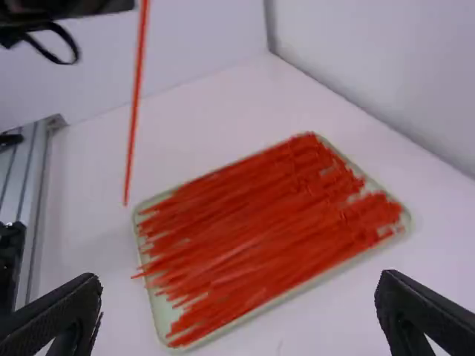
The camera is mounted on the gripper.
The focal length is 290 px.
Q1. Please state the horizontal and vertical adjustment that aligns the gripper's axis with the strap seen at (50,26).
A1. 0.126 m to the left, 0.082 m up.

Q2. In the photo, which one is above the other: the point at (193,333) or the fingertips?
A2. The fingertips.

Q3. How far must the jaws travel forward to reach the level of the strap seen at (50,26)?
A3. Approximately 0.146 m.

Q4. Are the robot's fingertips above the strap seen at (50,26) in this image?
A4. No.

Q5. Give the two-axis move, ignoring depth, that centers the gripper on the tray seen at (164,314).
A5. 0.097 m to the left, 0.244 m down.

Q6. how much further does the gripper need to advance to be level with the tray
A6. Approximately 0.189 m.

